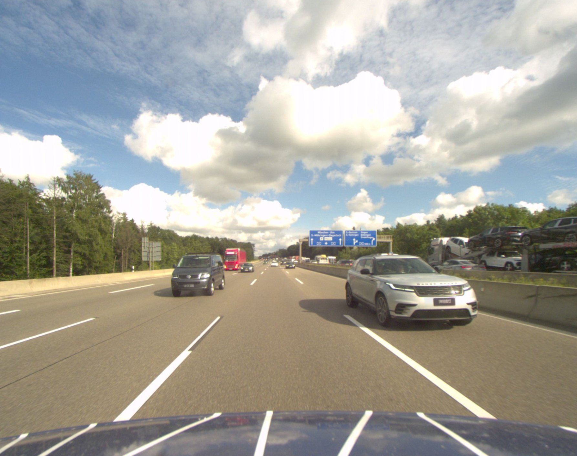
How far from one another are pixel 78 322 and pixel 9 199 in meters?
58.0

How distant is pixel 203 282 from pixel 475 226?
56.9m

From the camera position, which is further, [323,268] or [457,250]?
[323,268]

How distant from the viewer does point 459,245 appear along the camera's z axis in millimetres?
27728

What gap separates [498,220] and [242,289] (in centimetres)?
6127

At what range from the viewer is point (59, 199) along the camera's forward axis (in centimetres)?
5245

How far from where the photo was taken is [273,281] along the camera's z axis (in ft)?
75.6

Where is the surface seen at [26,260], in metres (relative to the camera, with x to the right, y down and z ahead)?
(-41.17, 5.08, 43.01)

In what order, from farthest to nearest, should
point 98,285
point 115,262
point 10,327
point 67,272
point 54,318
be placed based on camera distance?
1. point 115,262
2. point 67,272
3. point 98,285
4. point 54,318
5. point 10,327

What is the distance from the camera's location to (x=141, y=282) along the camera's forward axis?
24647mm

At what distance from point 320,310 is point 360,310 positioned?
145cm

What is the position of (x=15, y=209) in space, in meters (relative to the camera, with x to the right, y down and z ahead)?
(-47.80, -3.16, 49.08)

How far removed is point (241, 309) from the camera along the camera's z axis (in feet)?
33.2

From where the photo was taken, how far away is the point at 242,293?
1472 centimetres

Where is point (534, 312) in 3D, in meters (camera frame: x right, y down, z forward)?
(5.96, 2.11, 7.36)

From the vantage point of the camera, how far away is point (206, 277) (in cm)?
1312

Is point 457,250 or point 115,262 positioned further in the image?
point 115,262

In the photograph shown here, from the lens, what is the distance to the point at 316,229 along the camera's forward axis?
79.3 metres

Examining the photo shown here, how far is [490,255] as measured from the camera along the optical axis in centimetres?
2431

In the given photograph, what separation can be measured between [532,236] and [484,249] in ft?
13.3

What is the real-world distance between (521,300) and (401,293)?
2861mm

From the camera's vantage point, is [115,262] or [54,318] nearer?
[54,318]

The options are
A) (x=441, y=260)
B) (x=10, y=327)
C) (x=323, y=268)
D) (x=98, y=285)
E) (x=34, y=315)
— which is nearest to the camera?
(x=10, y=327)
